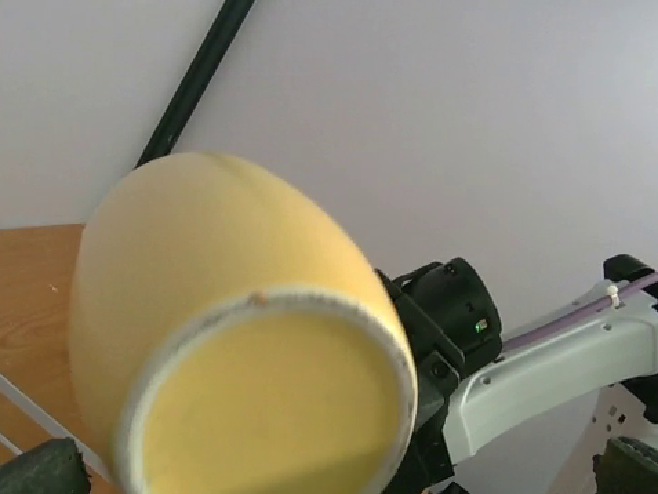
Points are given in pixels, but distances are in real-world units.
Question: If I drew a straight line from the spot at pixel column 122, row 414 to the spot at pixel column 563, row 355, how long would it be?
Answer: 34.2 centimeters.

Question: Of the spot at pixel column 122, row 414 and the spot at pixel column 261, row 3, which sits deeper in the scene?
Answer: The spot at pixel column 261, row 3.

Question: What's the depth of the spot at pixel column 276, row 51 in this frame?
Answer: 87.8 centimeters.

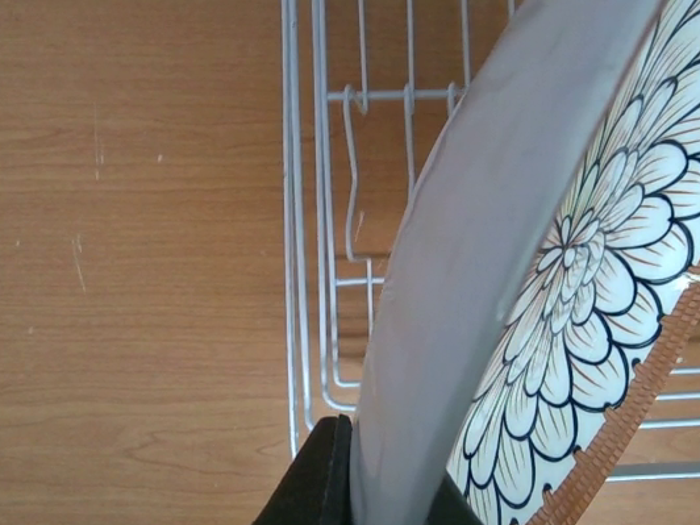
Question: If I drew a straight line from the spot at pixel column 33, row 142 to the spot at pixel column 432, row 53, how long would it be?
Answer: 25.1 centimeters.

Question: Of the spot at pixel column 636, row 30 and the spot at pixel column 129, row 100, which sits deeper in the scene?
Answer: The spot at pixel column 129, row 100.

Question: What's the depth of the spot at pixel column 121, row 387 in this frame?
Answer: 32.8 centimeters.

